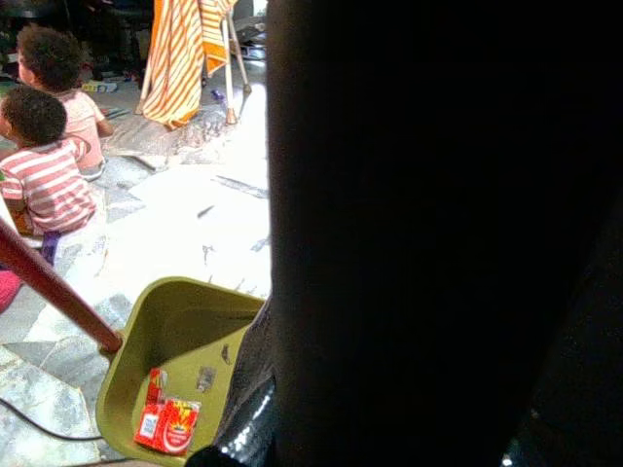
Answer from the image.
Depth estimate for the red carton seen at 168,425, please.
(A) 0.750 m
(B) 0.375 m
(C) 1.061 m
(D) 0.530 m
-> D
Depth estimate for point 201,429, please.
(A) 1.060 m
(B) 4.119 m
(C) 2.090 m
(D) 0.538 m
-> D
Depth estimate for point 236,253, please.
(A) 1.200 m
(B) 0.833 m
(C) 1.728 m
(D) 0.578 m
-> A
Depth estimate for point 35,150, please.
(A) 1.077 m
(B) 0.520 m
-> A
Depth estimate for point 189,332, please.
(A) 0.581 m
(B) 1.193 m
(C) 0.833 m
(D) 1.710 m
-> A
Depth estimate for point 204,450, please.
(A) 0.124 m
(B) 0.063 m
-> B
